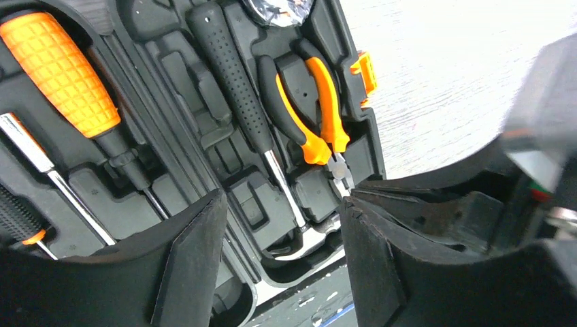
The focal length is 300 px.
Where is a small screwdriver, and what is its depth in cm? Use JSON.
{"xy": [45, 50], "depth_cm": 14.2}
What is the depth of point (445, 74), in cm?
32.9
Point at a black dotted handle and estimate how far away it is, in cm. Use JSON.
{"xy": [205, 20], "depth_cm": 18.4}
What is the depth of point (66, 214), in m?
0.17
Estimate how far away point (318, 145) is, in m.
0.23
